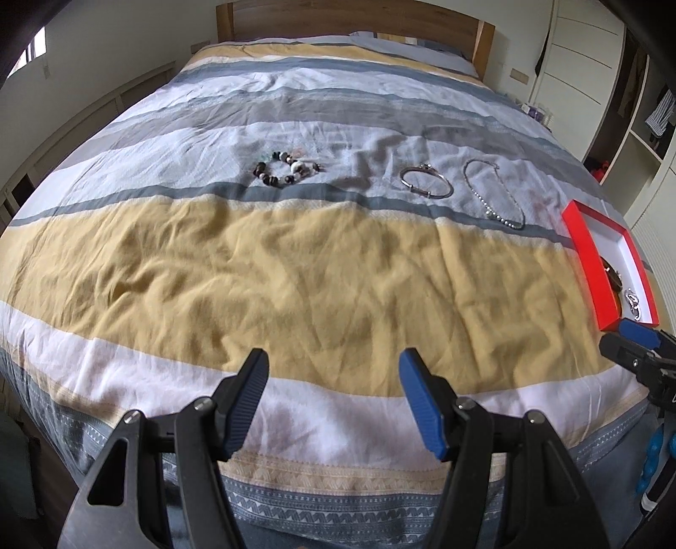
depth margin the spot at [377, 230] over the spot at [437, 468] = 10.9 cm
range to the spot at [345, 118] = 37.7 cm
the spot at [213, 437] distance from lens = 6.3 cm
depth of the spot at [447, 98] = 55.4 cm
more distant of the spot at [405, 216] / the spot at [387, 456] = The spot at [405, 216]
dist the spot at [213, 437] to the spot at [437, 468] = 13.9 cm
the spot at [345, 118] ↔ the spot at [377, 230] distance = 27.4 cm
